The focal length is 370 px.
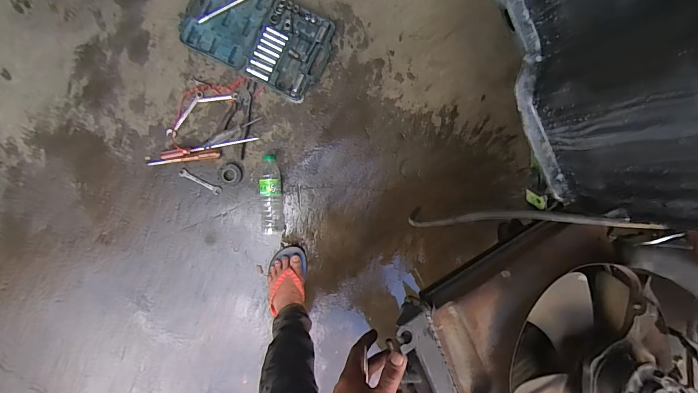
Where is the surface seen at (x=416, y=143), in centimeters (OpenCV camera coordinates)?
(19.7, -15.5, 108.6)

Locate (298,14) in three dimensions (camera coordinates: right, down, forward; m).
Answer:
(-0.138, -0.495, 1.014)

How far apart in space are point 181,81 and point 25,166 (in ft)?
1.562

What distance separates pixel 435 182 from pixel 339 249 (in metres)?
0.346

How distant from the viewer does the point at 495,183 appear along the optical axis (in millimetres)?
1075

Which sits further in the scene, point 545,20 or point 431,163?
point 431,163

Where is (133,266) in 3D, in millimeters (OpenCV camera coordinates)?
(-588, 190, 1015)

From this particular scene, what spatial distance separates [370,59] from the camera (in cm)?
106.2

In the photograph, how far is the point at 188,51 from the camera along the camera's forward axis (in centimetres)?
102.2

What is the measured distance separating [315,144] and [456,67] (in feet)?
1.529

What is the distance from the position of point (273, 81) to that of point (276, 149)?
184 millimetres

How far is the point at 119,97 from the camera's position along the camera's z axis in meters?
1.020

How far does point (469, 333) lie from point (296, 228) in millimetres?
708

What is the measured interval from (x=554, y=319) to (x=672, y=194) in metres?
0.204

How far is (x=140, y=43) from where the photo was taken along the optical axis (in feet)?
3.322

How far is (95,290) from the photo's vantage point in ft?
3.288

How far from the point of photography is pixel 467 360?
43.0 cm

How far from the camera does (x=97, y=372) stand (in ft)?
3.289

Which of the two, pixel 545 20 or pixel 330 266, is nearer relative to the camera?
pixel 545 20

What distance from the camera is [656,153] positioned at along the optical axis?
320 mm
